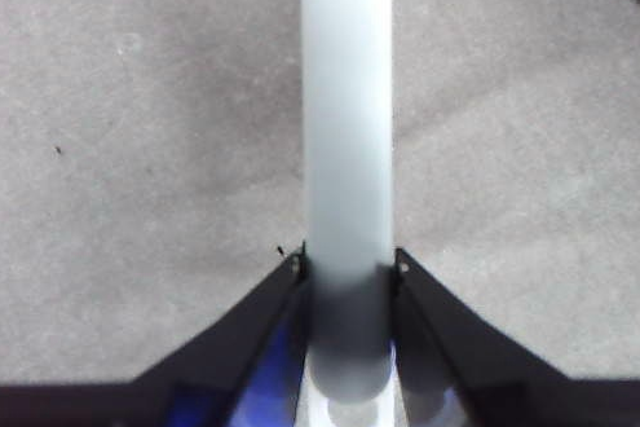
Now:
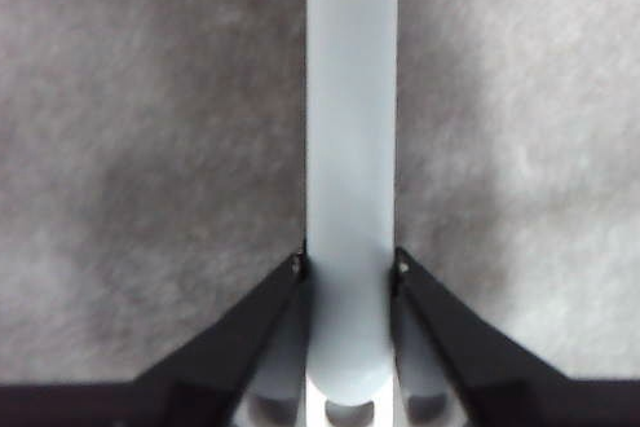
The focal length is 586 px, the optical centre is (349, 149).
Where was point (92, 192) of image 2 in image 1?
[204, 183]
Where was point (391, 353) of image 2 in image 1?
moved
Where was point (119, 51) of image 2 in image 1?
[199, 124]
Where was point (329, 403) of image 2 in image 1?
moved
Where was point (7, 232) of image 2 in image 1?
[175, 207]
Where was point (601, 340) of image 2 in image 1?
[444, 186]
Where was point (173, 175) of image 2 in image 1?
[234, 167]
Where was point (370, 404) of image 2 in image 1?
moved
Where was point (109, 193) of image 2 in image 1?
[210, 181]
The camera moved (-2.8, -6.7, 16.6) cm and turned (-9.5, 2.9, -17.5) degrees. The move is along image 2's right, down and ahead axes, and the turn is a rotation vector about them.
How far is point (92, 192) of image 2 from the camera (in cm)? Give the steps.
In image 1: (204, 183)
Lens distortion: small
Without the rotation = (204, 183) rotated by (9.5, -2.9, 17.5) degrees = (182, 36)
Disparity in y = 36 − 192 = -156 px
Pixels from centre = 36 − 149 = -113 px
Depth = (focal length × move down − pixels from centre × move ahead) ÷ disparity = (586 × (-6.7) − (-113) × 16.6) ÷ (-156) = (-3926.2 − (-1875.8)) ÷ (-156) = -2050.4 ÷ (-156) = 13.1 cm
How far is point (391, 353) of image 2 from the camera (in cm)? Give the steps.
In image 1: it moved, so can't triangulate
Estimated depth ≈ 12.2 cm
